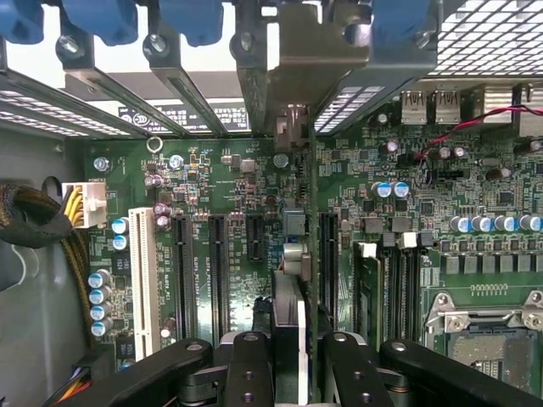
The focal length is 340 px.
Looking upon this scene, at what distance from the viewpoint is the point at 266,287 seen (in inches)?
7.53

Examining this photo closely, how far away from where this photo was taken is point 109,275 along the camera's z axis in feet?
0.618

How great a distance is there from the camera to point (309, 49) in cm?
7.6

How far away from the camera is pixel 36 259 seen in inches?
5.82

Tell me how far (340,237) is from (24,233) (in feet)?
0.491

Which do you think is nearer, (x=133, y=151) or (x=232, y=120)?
(x=232, y=120)

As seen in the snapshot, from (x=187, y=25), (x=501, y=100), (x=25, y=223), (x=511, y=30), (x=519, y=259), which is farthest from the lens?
(x=519, y=259)

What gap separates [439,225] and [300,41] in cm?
15.4

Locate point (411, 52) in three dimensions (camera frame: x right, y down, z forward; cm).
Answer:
(3.3, -3.6, 7.7)

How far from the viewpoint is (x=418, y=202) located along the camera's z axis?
0.190 metres

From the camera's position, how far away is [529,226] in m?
0.185

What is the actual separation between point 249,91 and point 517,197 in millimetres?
177

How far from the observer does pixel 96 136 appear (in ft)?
0.560

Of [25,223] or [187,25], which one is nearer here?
[187,25]

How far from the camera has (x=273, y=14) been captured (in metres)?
0.076

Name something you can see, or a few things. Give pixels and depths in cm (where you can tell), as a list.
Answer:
- gpu (293, 241)
- green motherboard (476, 194): 19.0 cm

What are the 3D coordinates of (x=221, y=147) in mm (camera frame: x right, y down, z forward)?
(-27, -33, 187)

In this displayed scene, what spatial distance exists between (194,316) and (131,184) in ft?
0.272
